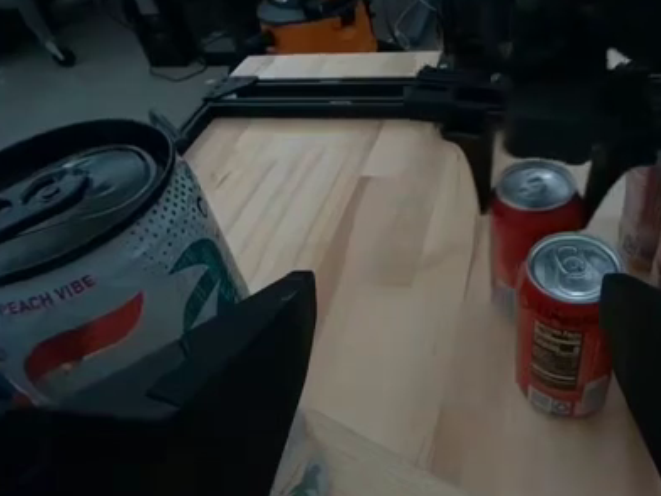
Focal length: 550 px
how far left-right is the black-topped can near column 66, row 257 relative to the hand
Use centimetres.
Answer:
7.5 left
How far do the fingertips need to slide left or right to match up with the orange aluminium can near column 562, row 353? Use centimetres.
Answer:
7.7 right
Give the depth of the black-topped can near column 66, row 257 relative to the camera. Use centimetres. Just the number.
Answer:
10.1
